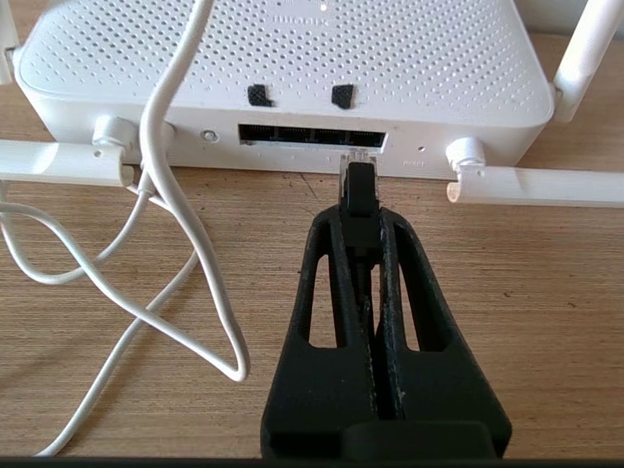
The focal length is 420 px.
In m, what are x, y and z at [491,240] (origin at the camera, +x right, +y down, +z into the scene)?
(0.072, 0.003, 0.168)

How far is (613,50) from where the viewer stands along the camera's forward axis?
0.796 feet

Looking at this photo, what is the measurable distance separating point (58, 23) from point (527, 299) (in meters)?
0.205

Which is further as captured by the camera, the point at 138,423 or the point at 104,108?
the point at 104,108

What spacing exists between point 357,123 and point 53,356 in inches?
5.01

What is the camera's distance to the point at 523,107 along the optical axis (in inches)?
6.30

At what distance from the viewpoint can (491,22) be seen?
0.609 ft

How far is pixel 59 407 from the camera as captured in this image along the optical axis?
0.126 meters

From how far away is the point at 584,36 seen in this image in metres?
0.171

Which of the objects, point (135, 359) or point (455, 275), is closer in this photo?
point (135, 359)

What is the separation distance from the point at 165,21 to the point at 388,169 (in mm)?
106

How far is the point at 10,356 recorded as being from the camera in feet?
0.435

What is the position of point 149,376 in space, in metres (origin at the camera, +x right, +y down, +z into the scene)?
(-0.051, 0.045, 0.132)

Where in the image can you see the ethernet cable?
[359, 195]

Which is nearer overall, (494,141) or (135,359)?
(135,359)

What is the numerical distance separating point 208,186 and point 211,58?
0.157 ft

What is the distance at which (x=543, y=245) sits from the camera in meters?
0.168

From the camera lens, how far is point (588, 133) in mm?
206

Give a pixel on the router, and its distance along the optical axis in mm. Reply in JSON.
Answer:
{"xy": [284, 59], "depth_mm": 161}
